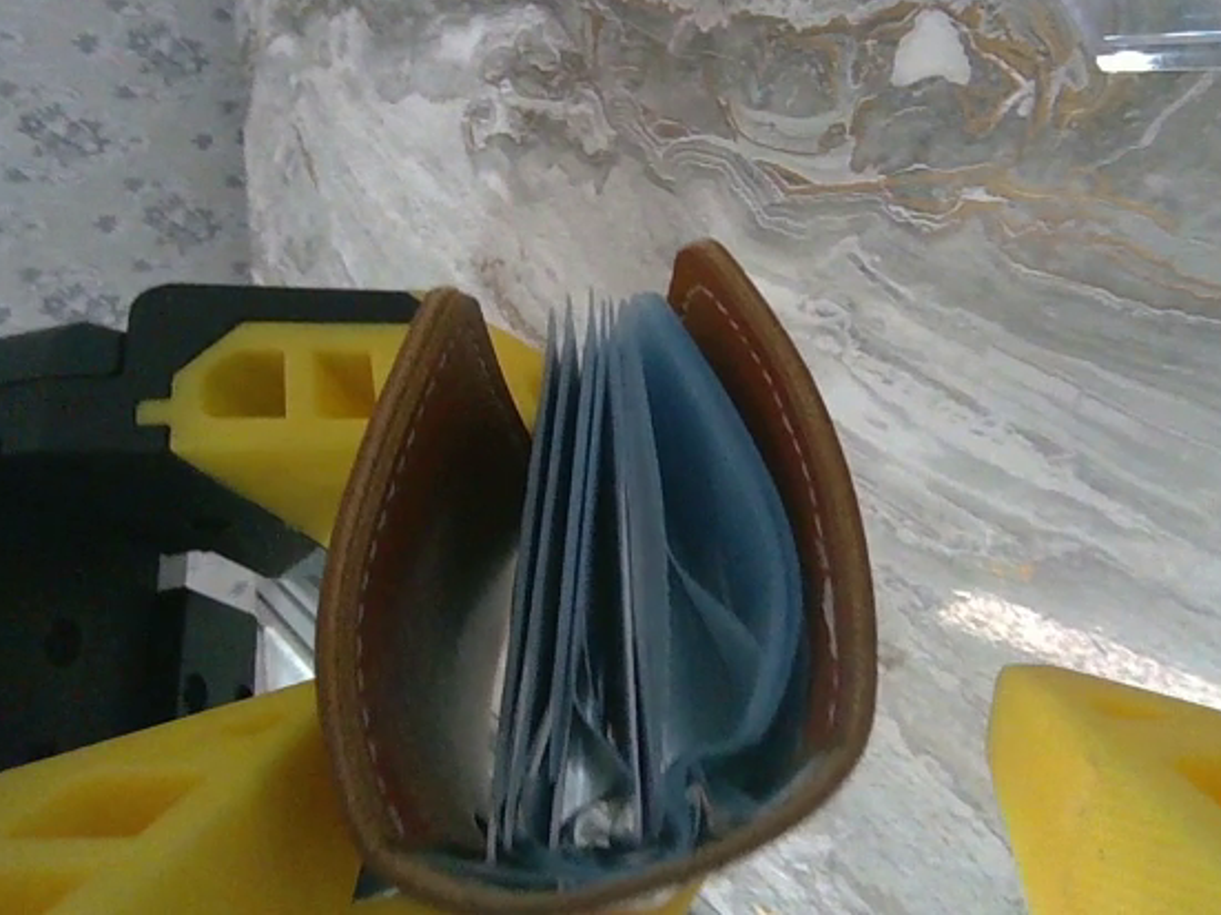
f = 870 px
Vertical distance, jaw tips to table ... 14 centimetres
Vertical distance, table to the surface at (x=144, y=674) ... 17 centimetres
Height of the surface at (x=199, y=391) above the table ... 17 centimetres
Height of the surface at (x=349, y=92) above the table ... 0 centimetres
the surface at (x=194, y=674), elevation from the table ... 17 centimetres
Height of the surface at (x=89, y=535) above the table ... 18 centimetres
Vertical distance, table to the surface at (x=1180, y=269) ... 0 centimetres
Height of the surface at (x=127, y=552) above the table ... 17 centimetres
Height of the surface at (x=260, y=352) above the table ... 16 centimetres
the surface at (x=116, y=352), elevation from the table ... 17 centimetres
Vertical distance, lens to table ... 19 centimetres
